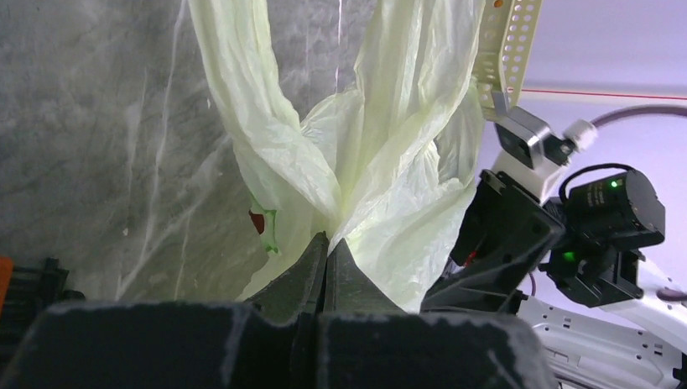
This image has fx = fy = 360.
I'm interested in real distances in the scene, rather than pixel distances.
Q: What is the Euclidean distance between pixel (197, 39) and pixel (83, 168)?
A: 7.1 centimeters
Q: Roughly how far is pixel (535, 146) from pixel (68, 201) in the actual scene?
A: 29.7 centimeters
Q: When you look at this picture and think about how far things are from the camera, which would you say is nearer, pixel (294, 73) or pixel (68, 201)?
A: Pixel (68, 201)
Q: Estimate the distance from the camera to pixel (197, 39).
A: 15.8 centimeters
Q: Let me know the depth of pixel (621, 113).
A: 68.0 centimeters
